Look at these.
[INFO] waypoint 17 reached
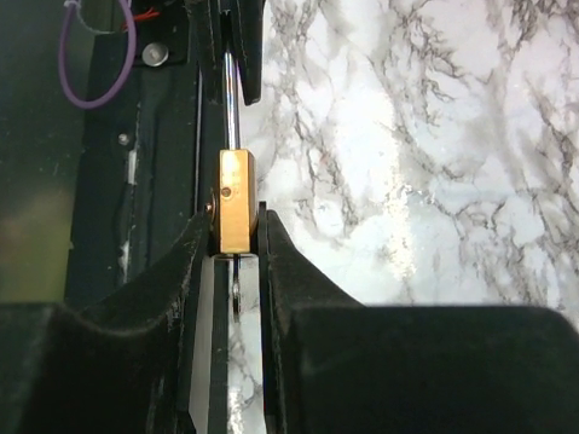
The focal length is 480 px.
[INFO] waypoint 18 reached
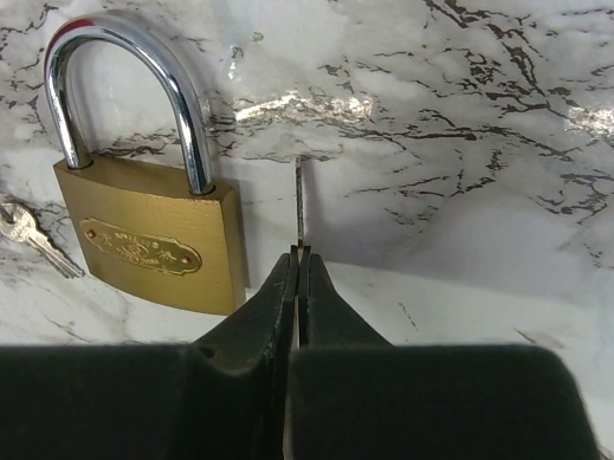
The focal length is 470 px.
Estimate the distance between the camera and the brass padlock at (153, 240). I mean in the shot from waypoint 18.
0.15 m.
